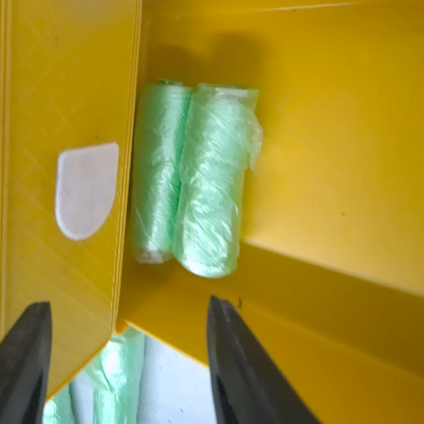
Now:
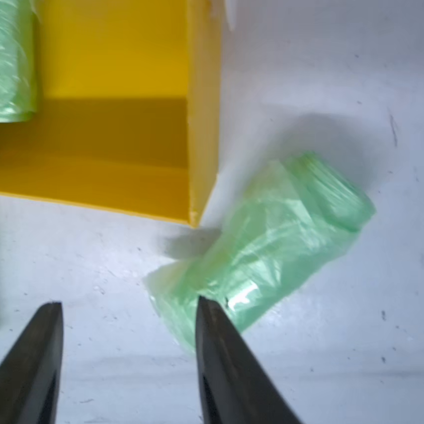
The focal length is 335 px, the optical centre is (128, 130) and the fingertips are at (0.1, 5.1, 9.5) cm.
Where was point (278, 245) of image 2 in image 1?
out of view
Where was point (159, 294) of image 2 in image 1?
out of view
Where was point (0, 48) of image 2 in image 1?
[216, 207]
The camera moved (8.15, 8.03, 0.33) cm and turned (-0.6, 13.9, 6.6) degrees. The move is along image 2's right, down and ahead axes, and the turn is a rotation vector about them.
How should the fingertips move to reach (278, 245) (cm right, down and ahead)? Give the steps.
Same point in image 1: out of view, so can't triangulate
Estimated depth ≈ 15.0 cm
Right of the camera ≈ 6.7 cm
Down from the camera ≈ 4.8 cm
From the fingertips = (right, down, depth) − fingertips = (6.7, 4.8, 15.0) − (0.1, 5.1, 9.5) = (6.6, -0.3, 5.5) cm
If I closed now, would that point be between the fingertips? no
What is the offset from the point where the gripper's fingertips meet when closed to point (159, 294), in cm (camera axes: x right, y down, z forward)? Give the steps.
Same point in image 1: out of view, so can't triangulate
Estimated depth ≈ 18.1 cm
Right of the camera ≈ 1.7 cm
Down from the camera ≈ 8.3 cm
From the fingertips = (right, down, depth) − fingertips = (1.7, 8.3, 18.1) − (0.1, 5.1, 9.5) = (1.6, 3.2, 8.6) cm
If I closed now, would that point be between the fingertips? no
